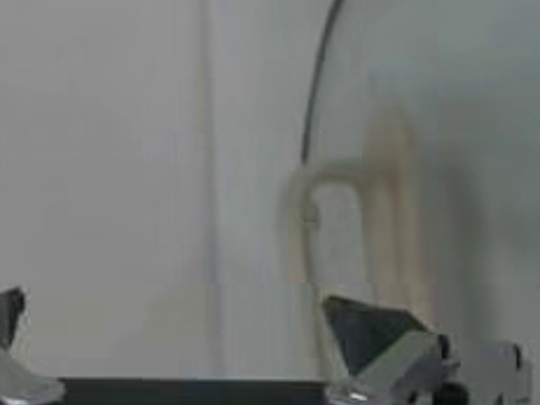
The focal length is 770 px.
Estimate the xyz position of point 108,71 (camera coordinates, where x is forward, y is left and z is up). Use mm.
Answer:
(558, 120, 97)

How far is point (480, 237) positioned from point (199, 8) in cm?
34.3

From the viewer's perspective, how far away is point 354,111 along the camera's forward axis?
36.6 centimetres

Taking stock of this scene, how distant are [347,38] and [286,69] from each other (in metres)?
0.079

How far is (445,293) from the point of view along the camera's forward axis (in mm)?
316

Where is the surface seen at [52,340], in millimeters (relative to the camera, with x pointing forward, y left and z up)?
(574, 164, -104)

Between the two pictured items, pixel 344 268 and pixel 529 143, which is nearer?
pixel 529 143

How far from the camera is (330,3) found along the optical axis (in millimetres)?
374

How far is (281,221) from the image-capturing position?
471 mm

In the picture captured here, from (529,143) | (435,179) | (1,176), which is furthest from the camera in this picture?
(1,176)

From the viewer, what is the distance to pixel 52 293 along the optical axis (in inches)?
22.41

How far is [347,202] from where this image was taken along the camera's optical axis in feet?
1.261

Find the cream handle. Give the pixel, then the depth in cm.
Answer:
(358,232), 37.4 cm

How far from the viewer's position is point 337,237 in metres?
0.400

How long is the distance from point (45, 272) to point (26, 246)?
0.024 metres

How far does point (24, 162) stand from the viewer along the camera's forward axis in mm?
550

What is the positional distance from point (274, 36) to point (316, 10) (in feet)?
0.190

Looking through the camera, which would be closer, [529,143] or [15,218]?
[529,143]
